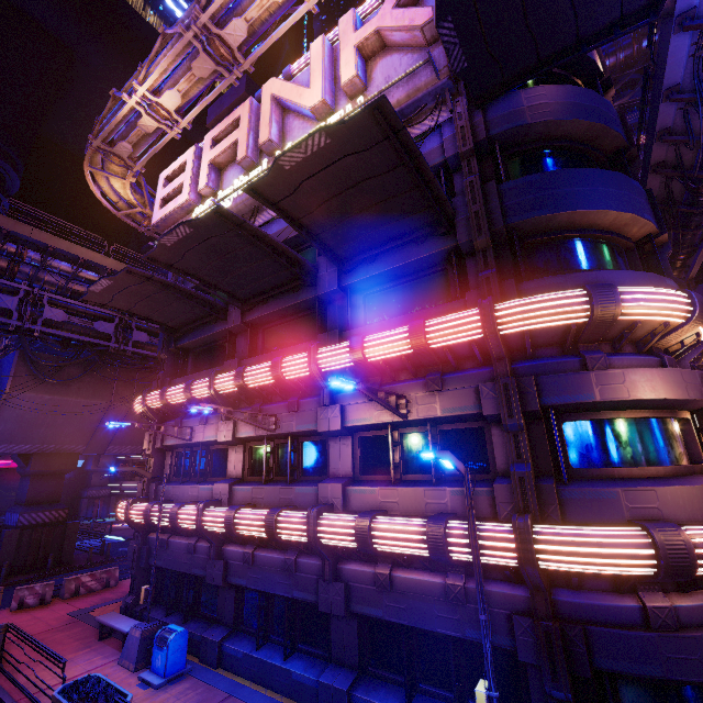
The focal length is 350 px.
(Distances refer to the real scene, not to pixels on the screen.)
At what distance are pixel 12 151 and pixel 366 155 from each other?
2608 inches

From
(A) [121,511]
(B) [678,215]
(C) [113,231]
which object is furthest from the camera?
(C) [113,231]

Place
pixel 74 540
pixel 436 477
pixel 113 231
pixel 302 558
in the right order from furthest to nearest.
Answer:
pixel 113 231 → pixel 74 540 → pixel 302 558 → pixel 436 477

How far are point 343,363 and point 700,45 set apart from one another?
11542mm

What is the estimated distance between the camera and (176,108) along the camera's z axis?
1861cm

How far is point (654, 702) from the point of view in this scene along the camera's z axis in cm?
641

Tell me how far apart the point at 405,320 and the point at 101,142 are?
70.7ft

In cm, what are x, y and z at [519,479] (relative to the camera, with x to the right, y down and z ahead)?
(353, 270, 741)

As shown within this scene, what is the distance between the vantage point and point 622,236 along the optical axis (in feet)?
30.9

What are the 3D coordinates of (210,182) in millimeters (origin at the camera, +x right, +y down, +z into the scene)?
(-6378, -7619, 15883)

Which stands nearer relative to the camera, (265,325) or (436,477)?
(436,477)

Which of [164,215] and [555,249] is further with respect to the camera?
[164,215]

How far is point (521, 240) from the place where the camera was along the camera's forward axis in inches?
371

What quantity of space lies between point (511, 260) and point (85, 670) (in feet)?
58.8

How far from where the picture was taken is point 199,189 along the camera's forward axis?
16.0 metres

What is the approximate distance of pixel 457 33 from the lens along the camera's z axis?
329 inches

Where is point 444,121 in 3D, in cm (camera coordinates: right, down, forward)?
(286, -708, 1082)

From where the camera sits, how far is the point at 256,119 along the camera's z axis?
1525 cm

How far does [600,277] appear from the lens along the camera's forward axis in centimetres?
812

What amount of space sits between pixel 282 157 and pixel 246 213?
8.36 m

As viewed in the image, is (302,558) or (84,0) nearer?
(302,558)

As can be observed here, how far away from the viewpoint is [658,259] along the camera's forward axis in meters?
9.34

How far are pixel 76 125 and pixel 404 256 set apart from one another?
281 ft
